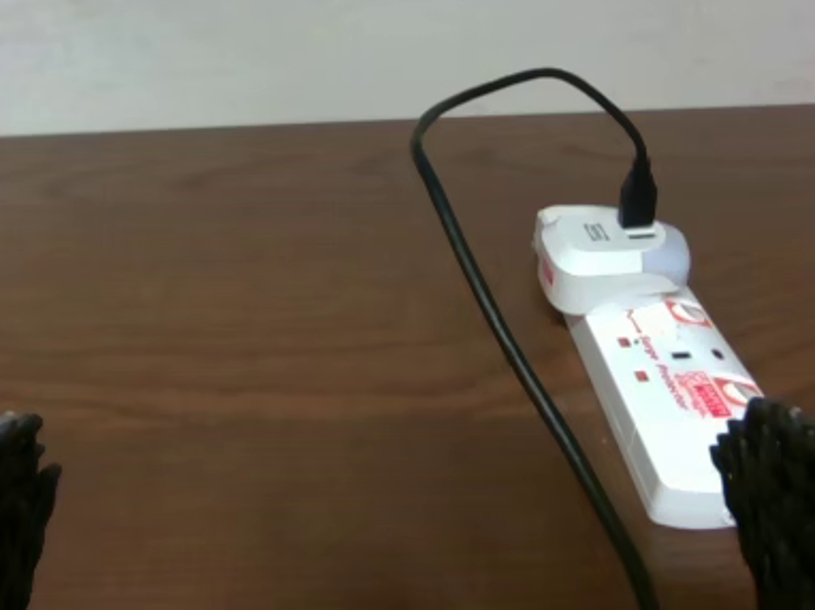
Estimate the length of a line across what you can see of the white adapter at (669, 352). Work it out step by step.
Actual size ≈ 6.4 cm
Edge pixels: (594, 388), (718, 330)
Apparent size = √((718 - 594)² + (388 - 330)²) = 137 px
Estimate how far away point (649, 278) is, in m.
0.34
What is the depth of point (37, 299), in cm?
40.7
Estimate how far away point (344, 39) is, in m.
0.58
